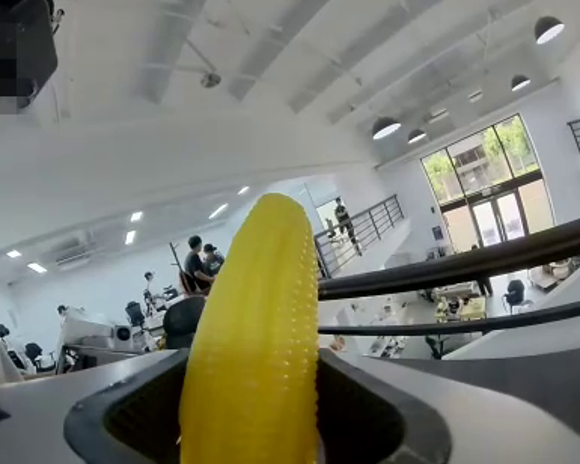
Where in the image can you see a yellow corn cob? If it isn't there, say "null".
[255, 377]
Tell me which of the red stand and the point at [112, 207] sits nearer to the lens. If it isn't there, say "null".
null
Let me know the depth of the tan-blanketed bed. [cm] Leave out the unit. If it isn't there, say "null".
null
